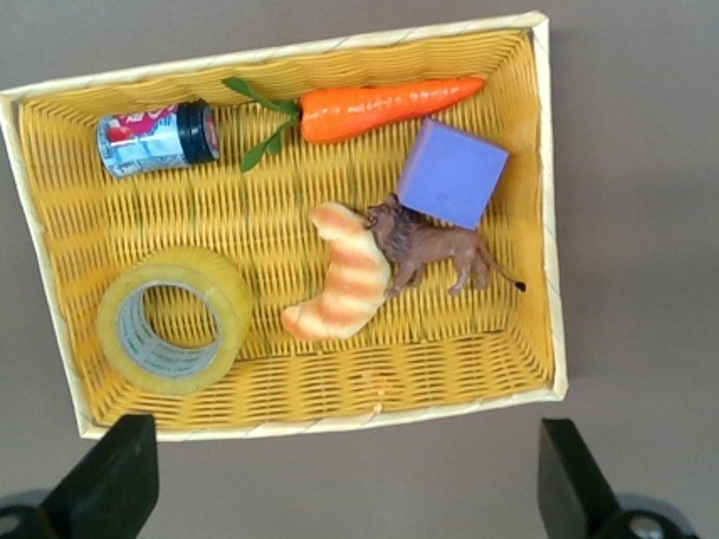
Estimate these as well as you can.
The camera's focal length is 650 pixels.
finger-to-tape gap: 0.409 metres
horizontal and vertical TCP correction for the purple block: right by 0.052 metres and up by 0.041 metres
